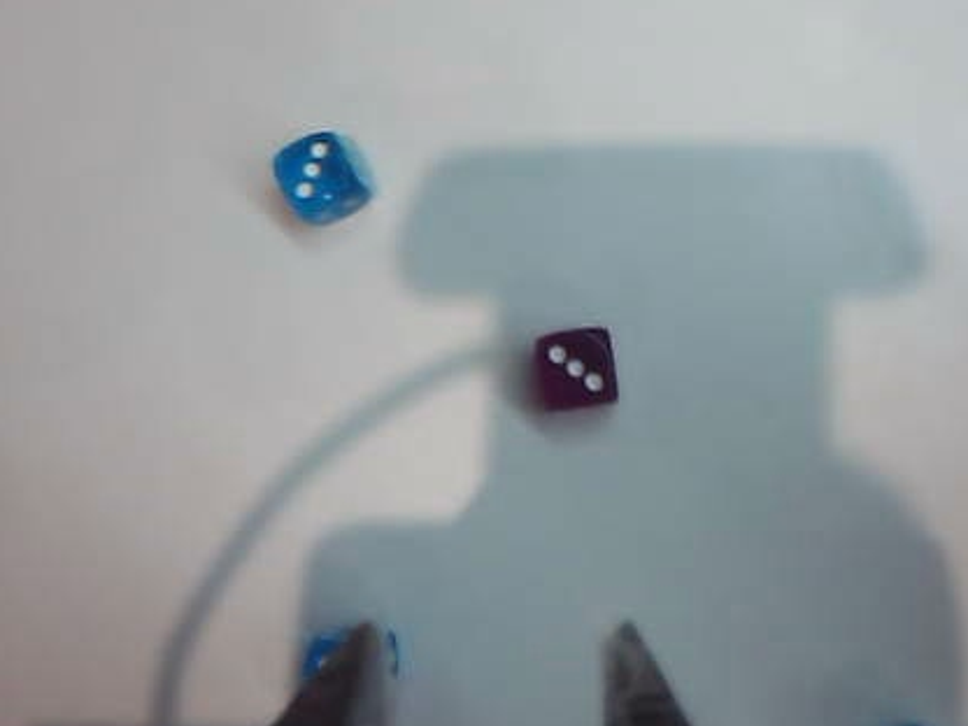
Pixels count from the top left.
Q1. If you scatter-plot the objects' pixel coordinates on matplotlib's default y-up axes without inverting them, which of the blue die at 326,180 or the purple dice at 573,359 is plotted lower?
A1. the blue die

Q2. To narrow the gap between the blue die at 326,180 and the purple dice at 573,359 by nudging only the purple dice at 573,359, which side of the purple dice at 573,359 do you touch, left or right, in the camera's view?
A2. right

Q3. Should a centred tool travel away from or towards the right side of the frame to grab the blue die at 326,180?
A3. away from

